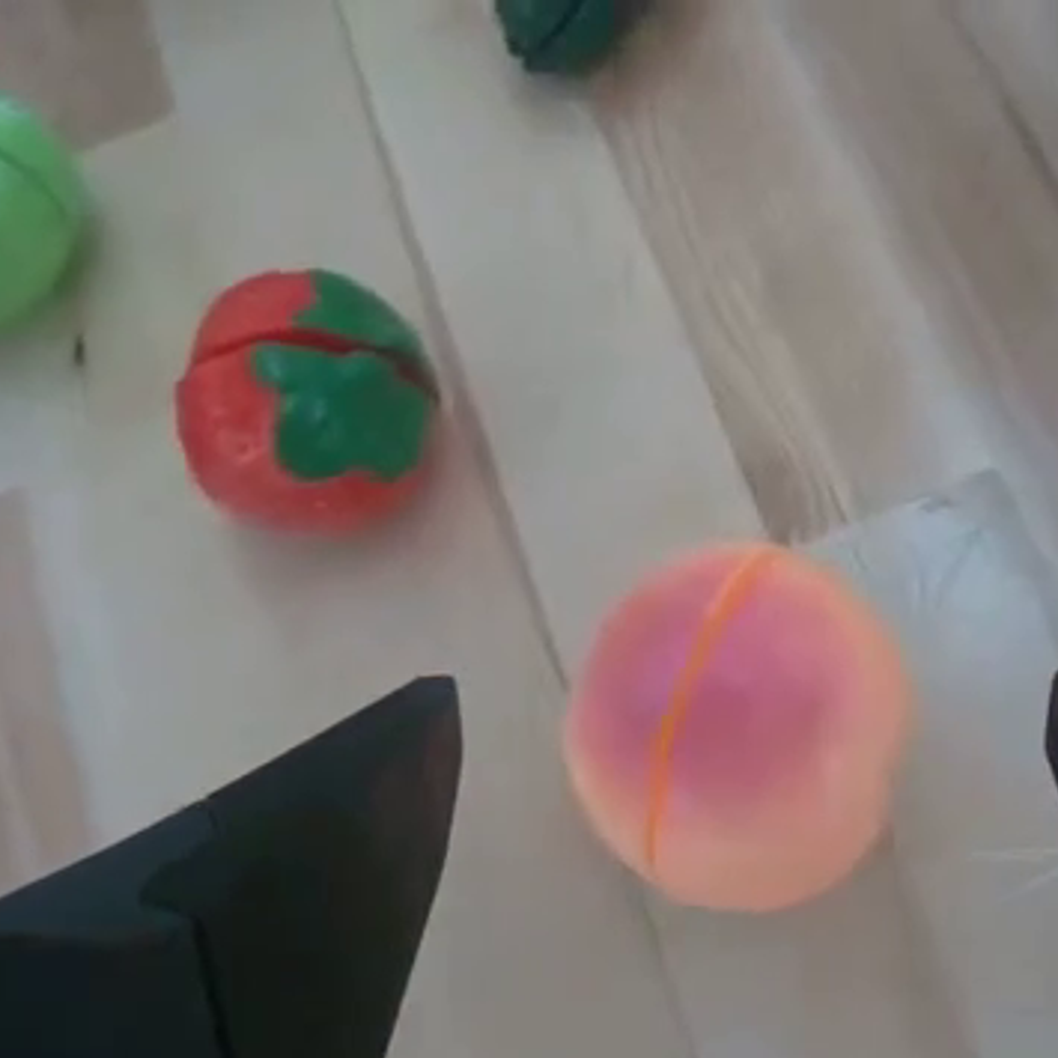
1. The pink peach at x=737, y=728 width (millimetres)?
Best guess: 47 millimetres.
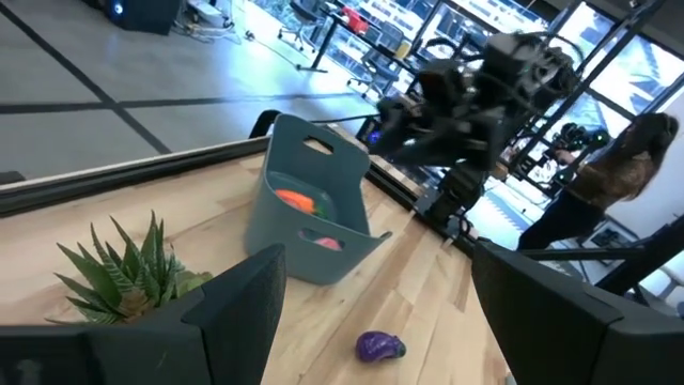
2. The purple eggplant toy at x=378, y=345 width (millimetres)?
Best guess: 32 millimetres.
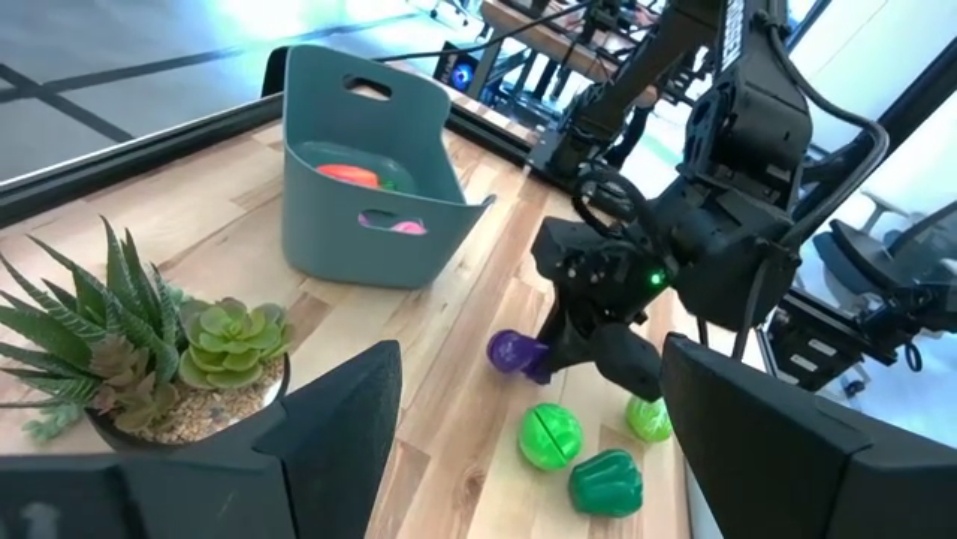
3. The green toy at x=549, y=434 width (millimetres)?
Best guess: 48 millimetres.
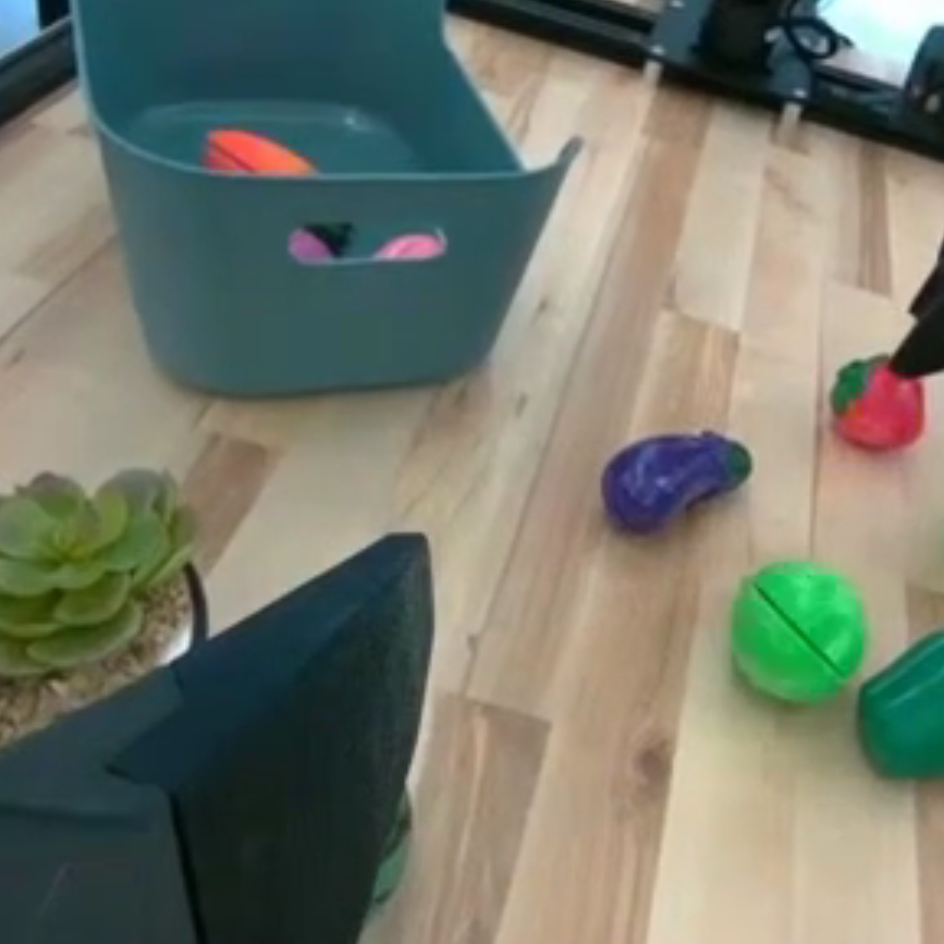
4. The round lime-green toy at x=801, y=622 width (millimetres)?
Best guess: 47 millimetres.
